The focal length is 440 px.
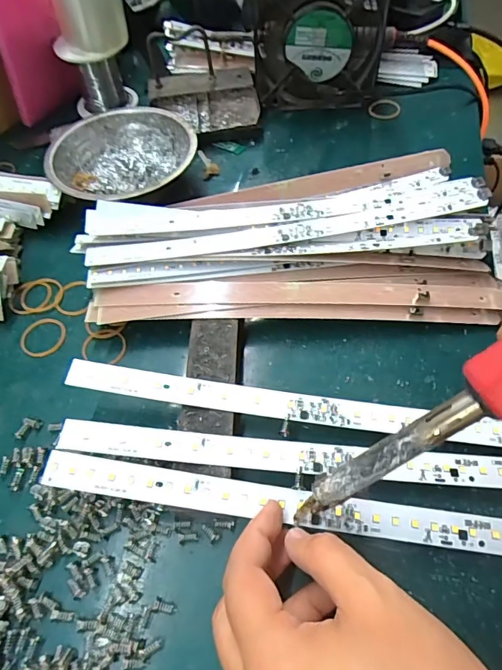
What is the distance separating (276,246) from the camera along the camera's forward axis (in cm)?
31.3

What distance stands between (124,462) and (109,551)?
0.165ft

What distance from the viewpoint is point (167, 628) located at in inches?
8.61

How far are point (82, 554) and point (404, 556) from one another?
6.75 inches

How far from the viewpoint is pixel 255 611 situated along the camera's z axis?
166 mm

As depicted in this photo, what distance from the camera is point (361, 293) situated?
302 mm

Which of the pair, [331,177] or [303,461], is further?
[331,177]

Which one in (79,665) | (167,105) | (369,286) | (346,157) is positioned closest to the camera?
(79,665)

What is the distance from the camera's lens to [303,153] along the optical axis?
0.42m

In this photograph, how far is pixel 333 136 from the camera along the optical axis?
435 millimetres

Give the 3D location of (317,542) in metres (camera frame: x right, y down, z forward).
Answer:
(0.030, 0.095, 0.200)

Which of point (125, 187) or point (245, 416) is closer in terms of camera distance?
point (245, 416)

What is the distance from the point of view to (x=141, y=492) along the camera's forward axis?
0.752 ft

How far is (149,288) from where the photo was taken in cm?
31.1

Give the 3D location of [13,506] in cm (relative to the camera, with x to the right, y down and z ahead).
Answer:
(-13.7, 9.9, 25.4)

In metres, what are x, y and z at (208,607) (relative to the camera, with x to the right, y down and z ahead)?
(-0.021, 0.138, 0.223)

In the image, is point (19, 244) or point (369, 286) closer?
point (369, 286)

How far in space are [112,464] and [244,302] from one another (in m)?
0.13

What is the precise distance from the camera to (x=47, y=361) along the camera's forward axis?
309 millimetres

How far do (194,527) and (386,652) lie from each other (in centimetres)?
12.1

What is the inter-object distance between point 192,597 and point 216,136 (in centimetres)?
39.2

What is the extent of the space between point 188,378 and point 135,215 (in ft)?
0.44

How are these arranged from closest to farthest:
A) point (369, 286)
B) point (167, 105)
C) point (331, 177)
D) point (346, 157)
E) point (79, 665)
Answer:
point (79, 665) < point (369, 286) < point (331, 177) < point (346, 157) < point (167, 105)
